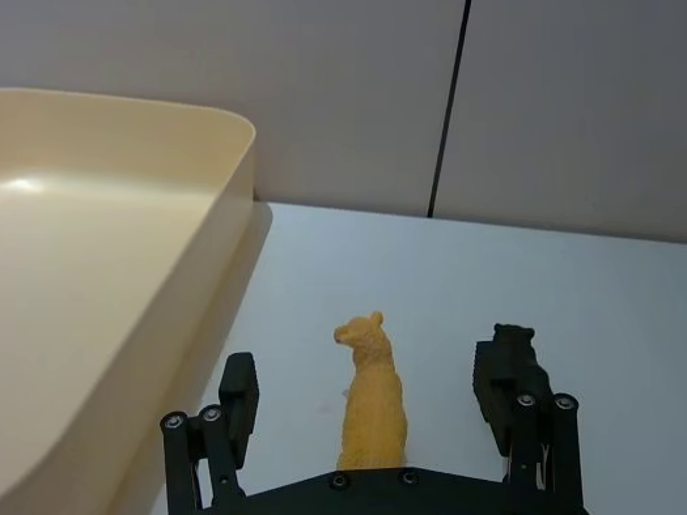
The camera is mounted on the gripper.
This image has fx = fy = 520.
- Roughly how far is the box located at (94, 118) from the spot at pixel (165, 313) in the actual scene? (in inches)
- 9.6 inches
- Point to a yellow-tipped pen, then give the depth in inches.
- Not in this picture
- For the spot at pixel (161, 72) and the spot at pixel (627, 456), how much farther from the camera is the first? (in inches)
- 5.0 inches
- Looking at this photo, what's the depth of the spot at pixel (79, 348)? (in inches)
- 12.4 inches
